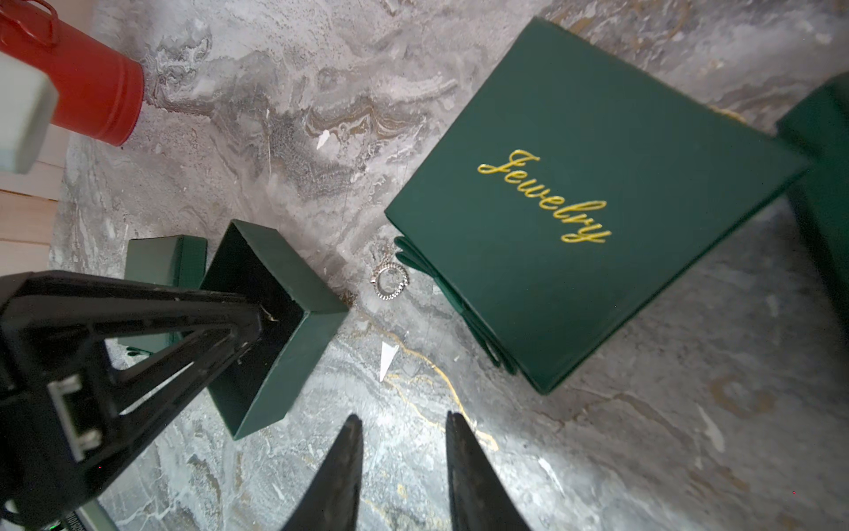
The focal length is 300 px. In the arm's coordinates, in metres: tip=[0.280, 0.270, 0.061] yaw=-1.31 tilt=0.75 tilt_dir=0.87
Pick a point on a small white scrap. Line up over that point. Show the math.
Small white scrap: at (387, 351)
Going straight down, the gripper lands at: (458, 392)
Offset right in the image ≈ -0.037 m
Offset up in the image ≈ 0.015 m
Image right, in the arm's axes = (cos(yaw), sin(yaw)) = (cos(-1.31), sin(-1.31)) = (0.258, -0.966)
Image up, in the arm's axes = (-sin(yaw), cos(yaw)) = (0.966, 0.258)
Move = offset right × image right + offset up × image up = -0.037 × (0.258, -0.966) + 0.015 × (0.966, 0.258) = (0.005, 0.040) m
New position = tip + move = (0.280, 0.270) + (0.005, 0.040) = (0.285, 0.310) m
Distance to move = √(0.005² + 0.040²) = 0.040 m
Lined up before the move (within 0.02 m)? 0.040 ≥ 0.02, so no
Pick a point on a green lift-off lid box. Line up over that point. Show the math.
Green lift-off lid box: at (269, 379)
Going straight down, the gripper lands at: (458, 392)
Offset right in the image ≈ -0.089 m
Offset up in the image ≈ 0.002 m
Image right, in the arm's axes = (cos(yaw), sin(yaw)) = (cos(-1.31), sin(-1.31)) = (0.258, -0.966)
Image up, in the arm's axes = (-sin(yaw), cos(yaw)) = (0.966, 0.258)
Move = offset right × image right + offset up × image up = -0.089 × (0.258, -0.966) + 0.002 × (0.966, 0.258) = (-0.021, 0.086) m
New position = tip + move = (0.280, 0.270) + (-0.021, 0.086) = (0.259, 0.356) m
Distance to move = √((-0.021)² + 0.086²) = 0.089 m
Lined up before the move (within 0.02 m)? 0.089 ≥ 0.02, so no
